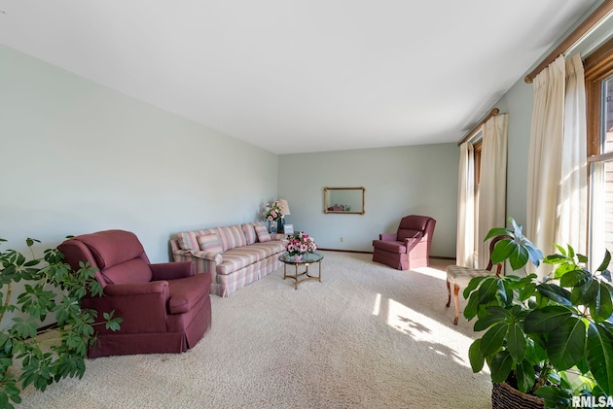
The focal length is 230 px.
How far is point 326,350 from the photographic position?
2.03 m

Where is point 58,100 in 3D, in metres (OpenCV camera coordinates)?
(-2.48, -1.04, 2.34)

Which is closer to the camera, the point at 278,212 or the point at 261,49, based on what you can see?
the point at 261,49

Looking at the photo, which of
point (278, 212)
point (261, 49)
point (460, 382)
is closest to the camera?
point (460, 382)

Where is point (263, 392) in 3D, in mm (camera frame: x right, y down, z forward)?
(-292, 1281, 1578)

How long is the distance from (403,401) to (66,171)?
3.61 m

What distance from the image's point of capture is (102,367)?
1.81 meters

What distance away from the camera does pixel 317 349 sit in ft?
6.70

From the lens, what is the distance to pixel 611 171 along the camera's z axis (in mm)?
1486

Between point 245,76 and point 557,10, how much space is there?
8.06 feet

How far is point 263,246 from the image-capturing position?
438 cm

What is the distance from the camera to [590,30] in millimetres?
1429

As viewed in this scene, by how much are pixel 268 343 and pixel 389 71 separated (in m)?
2.85

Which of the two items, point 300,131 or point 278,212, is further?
point 278,212

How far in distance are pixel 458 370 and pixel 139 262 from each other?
3063mm

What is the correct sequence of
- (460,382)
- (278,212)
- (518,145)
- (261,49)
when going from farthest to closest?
(278,212) > (518,145) > (261,49) > (460,382)

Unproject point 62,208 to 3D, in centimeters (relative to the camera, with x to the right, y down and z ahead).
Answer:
(-248, 4, 237)

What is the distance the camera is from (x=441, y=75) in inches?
92.6

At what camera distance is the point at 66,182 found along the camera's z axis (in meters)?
2.40

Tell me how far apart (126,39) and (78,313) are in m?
2.12

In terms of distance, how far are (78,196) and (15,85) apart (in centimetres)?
107

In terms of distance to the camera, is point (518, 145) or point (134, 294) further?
point (518, 145)

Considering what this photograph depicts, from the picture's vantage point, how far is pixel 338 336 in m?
2.23
